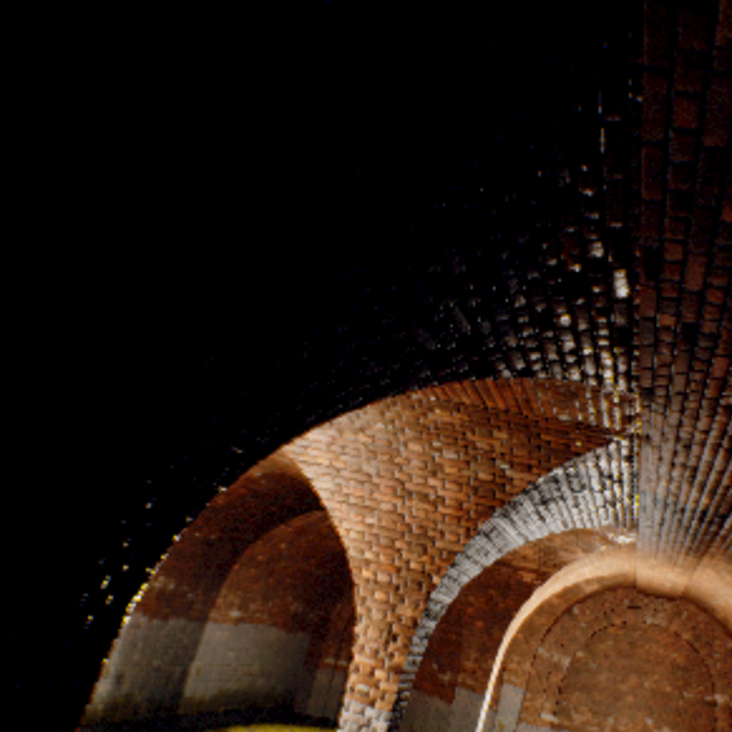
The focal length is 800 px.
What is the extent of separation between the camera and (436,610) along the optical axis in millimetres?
7710

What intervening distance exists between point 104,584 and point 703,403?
126 inches

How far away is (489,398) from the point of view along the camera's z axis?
5833 millimetres

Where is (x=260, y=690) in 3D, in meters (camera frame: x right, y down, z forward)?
(-2.11, 6.61, 15.87)

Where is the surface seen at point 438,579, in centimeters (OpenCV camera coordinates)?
(69, 203, 731)

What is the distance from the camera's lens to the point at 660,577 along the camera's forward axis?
12.2 m

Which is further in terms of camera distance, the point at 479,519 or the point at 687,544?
the point at 687,544

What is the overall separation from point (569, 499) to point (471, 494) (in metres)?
1.18

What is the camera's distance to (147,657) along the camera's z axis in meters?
12.3

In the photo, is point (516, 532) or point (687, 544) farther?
point (687, 544)

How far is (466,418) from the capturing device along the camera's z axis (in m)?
6.31

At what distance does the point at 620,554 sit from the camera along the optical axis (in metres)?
11.2

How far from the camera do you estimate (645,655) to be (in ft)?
51.3

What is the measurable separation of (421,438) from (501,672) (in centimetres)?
1126

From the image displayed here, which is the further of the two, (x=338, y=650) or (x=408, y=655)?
(x=338, y=650)

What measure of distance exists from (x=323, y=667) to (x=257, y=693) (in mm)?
2027

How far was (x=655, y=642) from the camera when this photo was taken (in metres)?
15.7

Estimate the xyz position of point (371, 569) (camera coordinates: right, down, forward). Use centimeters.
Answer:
(6, 198, 758)

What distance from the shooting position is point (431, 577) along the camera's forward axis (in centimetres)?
734

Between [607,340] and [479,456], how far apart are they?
106 inches

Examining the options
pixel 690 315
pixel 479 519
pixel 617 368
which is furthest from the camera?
pixel 479 519

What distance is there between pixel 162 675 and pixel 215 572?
6.01ft

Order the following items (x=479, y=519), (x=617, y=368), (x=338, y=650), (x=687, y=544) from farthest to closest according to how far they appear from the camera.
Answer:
(x=338, y=650), (x=687, y=544), (x=479, y=519), (x=617, y=368)
